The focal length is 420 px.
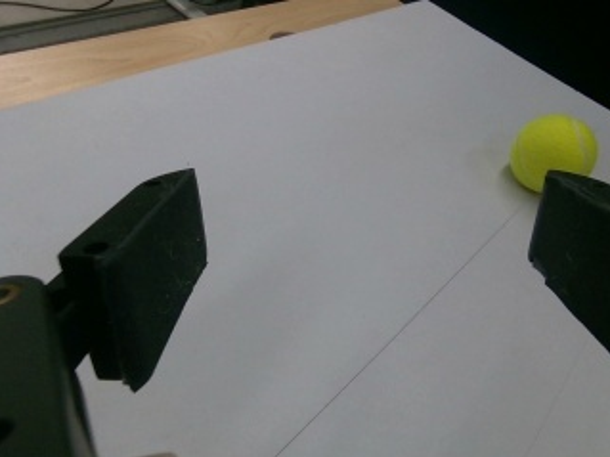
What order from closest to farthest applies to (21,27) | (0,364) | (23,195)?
(0,364)
(23,195)
(21,27)

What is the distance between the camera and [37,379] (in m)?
0.05

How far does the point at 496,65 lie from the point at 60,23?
69.35 inches

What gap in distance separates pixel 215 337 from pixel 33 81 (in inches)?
11.72

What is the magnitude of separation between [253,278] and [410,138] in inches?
8.14

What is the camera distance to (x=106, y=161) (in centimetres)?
29.7

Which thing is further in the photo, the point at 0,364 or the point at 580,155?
the point at 580,155

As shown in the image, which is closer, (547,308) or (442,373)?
(442,373)

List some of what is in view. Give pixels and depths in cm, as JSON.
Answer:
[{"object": "loose ball", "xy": [553, 152], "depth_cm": 31.3}]

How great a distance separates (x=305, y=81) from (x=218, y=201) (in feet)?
0.58

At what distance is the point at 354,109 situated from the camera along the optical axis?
0.39 meters

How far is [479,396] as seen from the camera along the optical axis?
22.8 centimetres

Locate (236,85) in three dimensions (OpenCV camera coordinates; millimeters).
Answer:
(-61, -128, 377)

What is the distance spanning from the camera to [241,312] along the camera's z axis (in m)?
0.24

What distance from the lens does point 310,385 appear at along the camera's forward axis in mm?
218

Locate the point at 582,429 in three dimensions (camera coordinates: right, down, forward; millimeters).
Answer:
(160, 117, 225)

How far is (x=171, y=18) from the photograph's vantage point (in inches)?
73.42

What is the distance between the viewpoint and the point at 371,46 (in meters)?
0.47
